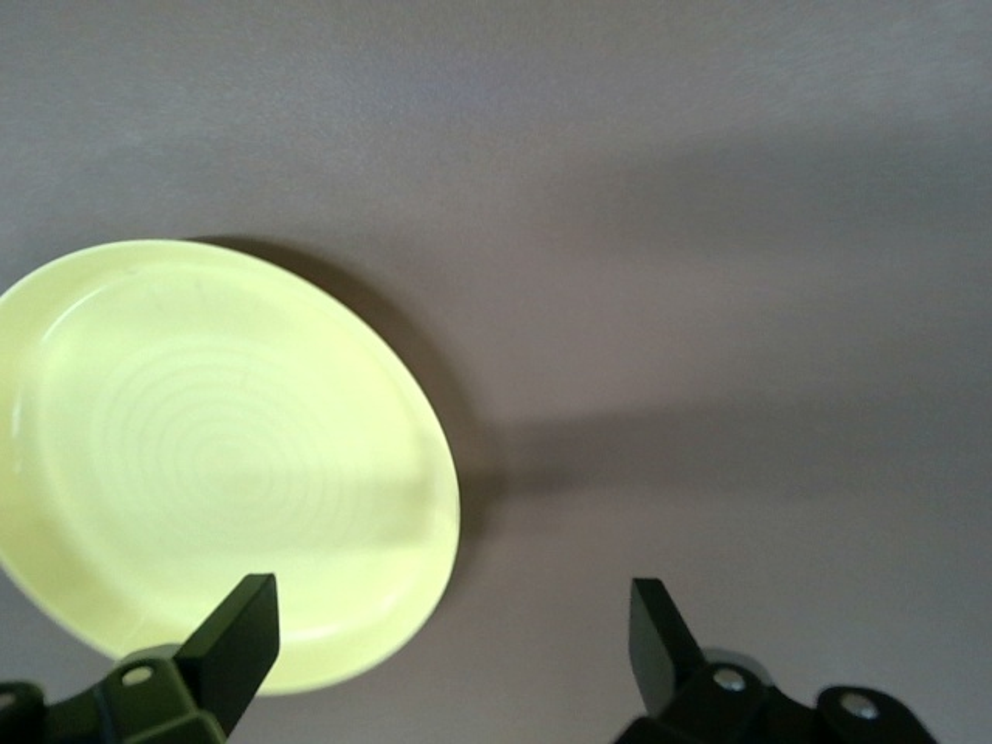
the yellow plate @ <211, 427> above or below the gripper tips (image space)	above
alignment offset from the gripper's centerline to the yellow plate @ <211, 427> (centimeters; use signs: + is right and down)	(-9.5, -3.3)
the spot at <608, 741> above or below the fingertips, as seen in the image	below
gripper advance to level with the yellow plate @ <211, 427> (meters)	0.062
